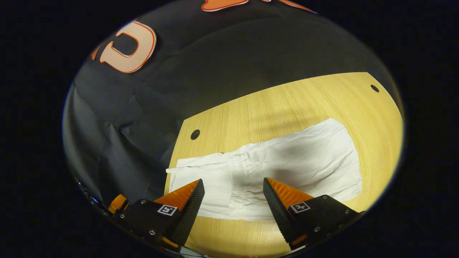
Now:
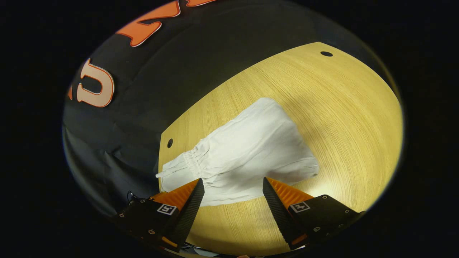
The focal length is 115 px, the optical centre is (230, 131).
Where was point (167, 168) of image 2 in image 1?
[186, 165]
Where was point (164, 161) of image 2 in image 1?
[183, 154]
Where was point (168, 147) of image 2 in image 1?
[192, 138]
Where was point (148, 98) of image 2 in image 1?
[189, 75]
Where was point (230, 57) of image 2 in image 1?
[297, 63]
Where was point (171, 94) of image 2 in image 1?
[219, 79]
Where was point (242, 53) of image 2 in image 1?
[308, 63]
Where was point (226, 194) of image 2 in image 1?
hidden
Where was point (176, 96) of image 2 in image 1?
[223, 84]
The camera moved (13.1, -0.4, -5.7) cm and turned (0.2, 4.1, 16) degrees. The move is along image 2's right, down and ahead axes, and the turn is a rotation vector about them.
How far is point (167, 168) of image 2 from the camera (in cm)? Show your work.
Same point in image 1: (186, 165)
Lens distortion: too large to triangulate
Depth by eye ~ 44.4 cm
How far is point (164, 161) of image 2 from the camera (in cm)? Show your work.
Same point in image 1: (183, 154)
Lens distortion: too large to triangulate
Depth by eye ~ 50.4 cm
